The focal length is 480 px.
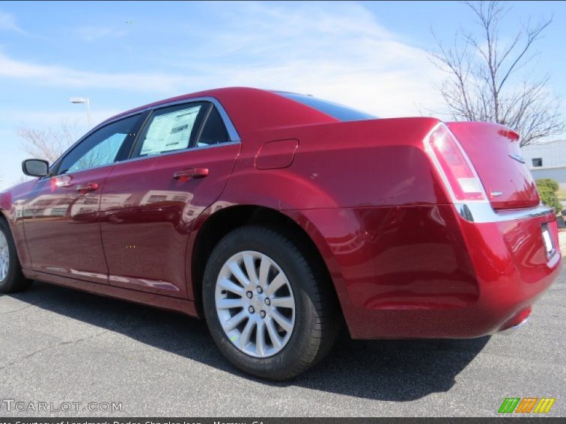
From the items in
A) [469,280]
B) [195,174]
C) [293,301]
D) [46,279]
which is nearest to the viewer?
[469,280]

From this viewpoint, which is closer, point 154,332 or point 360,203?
point 360,203

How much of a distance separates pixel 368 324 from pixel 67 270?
2.67 m

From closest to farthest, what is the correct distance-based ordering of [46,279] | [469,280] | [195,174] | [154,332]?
[469,280] → [195,174] → [154,332] → [46,279]

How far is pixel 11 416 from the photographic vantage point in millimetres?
2221

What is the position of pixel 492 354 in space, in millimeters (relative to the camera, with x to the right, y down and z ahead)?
(1246, 851, 2860)

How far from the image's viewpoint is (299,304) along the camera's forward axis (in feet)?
7.75

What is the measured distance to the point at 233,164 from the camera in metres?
2.68

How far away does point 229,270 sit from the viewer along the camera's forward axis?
105 inches

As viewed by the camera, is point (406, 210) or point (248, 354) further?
point (248, 354)

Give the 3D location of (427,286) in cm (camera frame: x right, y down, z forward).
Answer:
(63, 33, 209)

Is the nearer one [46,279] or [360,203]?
[360,203]

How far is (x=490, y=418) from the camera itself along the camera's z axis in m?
2.10

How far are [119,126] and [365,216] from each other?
2.46 metres

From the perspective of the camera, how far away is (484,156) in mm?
2321

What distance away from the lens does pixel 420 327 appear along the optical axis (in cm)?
216

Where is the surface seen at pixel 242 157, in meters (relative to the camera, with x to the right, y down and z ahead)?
(-0.23, -0.31, 2.67)

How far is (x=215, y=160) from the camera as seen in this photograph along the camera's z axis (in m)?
2.79

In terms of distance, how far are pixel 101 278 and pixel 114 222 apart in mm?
494

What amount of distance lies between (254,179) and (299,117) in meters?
0.45

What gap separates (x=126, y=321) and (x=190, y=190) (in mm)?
1533

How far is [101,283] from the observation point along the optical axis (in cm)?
352

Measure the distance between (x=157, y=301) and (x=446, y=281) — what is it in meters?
1.84
